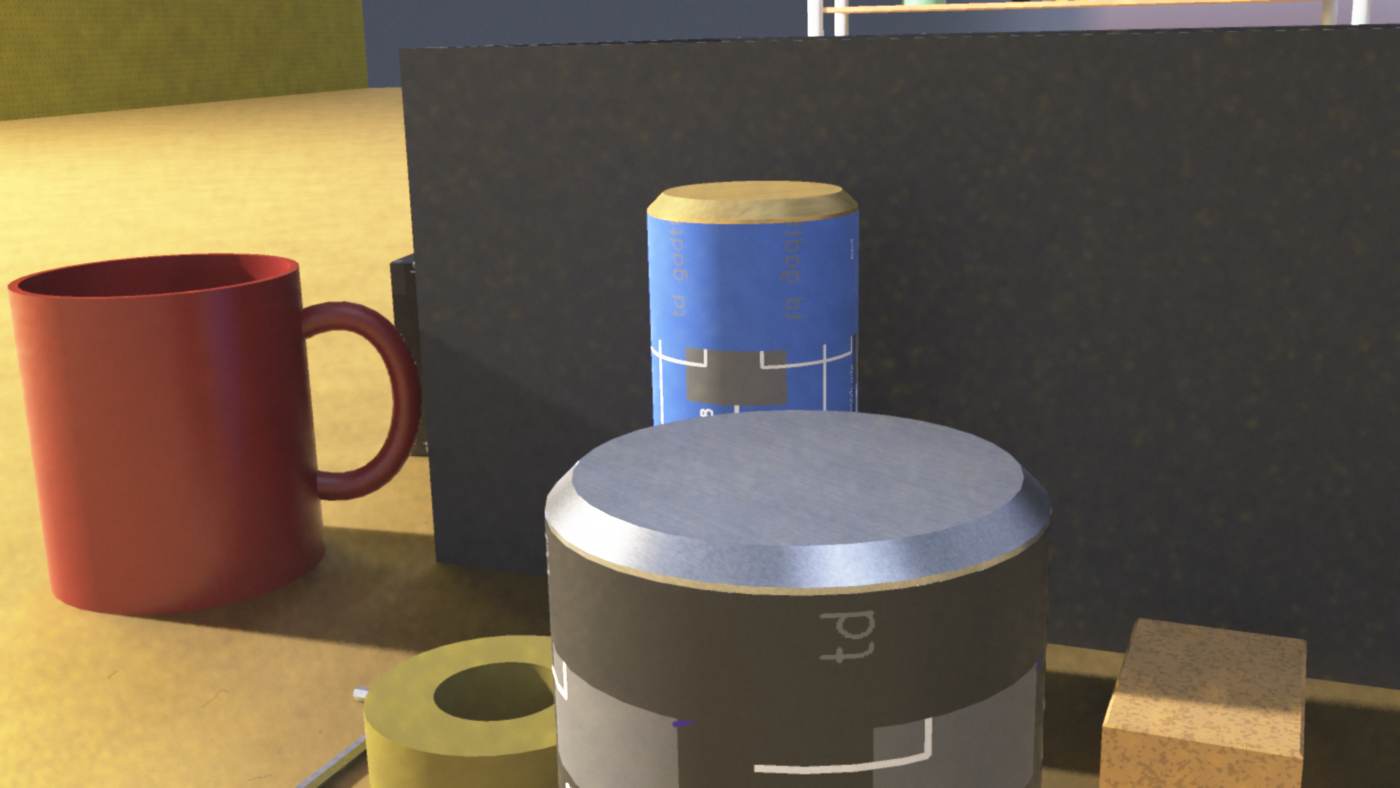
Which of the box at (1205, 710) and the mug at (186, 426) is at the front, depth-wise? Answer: the box
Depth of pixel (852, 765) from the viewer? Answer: 18.1 cm
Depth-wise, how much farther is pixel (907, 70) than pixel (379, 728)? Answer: 5.8 cm
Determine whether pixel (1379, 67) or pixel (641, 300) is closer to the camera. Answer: pixel (1379, 67)
